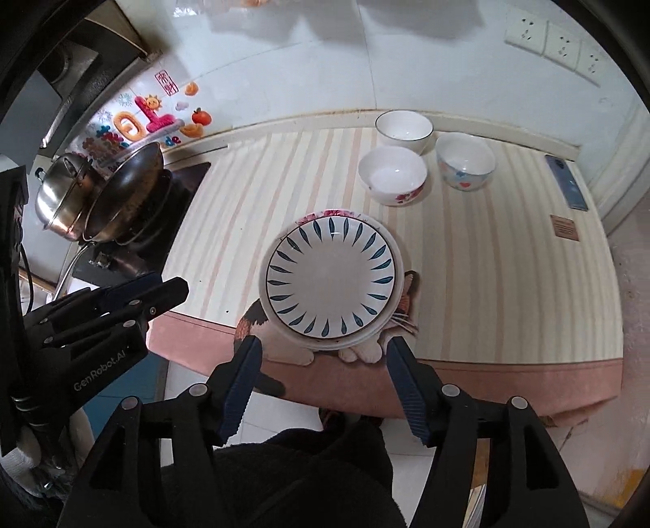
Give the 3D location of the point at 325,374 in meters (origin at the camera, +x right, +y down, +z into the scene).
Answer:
(0.002, 0.140, 0.339)

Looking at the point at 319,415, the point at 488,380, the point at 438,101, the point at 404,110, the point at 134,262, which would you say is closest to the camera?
the point at 488,380

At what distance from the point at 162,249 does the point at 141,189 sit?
16.1 cm

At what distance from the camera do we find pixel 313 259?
379mm

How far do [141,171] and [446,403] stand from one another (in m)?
0.784

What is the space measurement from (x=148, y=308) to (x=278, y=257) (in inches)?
10.04

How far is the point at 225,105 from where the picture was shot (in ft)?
1.602

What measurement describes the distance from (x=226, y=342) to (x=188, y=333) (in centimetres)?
9.5

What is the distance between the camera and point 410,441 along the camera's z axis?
87.8cm

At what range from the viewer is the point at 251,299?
1.342 ft

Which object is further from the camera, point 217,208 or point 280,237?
point 217,208

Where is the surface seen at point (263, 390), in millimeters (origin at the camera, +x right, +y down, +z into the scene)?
(-93, 175, 349)

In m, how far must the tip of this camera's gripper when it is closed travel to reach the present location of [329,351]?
0.233

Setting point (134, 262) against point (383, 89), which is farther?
point (134, 262)

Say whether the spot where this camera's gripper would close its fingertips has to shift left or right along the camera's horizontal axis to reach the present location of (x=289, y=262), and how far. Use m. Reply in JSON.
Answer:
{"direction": "left", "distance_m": 0.052}

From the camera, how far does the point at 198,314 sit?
16.72 inches

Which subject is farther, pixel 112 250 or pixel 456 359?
pixel 112 250

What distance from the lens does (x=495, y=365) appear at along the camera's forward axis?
0.929 feet

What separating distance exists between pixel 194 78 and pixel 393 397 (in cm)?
75.9

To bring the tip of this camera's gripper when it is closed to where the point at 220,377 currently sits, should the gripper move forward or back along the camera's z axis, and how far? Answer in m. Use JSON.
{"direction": "back", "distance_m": 0.047}

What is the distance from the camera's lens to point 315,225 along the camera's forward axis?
38.1 cm

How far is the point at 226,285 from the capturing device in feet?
1.419

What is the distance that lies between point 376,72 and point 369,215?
0.305 m

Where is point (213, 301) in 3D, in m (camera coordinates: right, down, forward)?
(-0.201, 0.045, 0.426)

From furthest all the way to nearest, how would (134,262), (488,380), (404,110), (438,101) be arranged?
(134,262)
(404,110)
(438,101)
(488,380)

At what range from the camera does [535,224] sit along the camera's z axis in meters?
0.333

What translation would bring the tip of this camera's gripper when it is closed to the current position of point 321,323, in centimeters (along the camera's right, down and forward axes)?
(-0.4, 2.8, 20.9)
